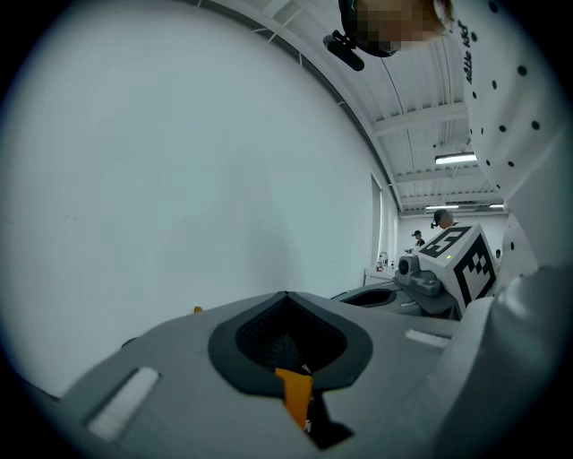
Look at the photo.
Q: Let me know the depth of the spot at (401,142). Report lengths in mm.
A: 1685 mm
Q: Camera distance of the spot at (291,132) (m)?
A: 0.705 m
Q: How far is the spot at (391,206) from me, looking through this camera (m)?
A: 3.497 m
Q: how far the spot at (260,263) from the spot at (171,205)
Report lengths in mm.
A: 393 mm
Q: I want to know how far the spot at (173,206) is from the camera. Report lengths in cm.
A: 35.1 cm
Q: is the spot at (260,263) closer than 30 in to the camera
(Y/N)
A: Y
